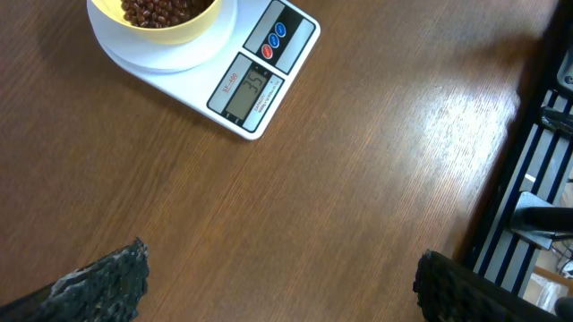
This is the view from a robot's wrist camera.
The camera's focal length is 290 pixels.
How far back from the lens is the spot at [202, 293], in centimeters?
28.7 cm.
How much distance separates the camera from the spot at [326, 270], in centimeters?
30.1 cm.
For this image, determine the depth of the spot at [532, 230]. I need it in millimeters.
303 mm.
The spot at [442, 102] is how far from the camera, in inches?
13.3 in.
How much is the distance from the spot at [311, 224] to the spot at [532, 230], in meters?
0.233 m.
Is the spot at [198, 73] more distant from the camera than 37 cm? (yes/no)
No.
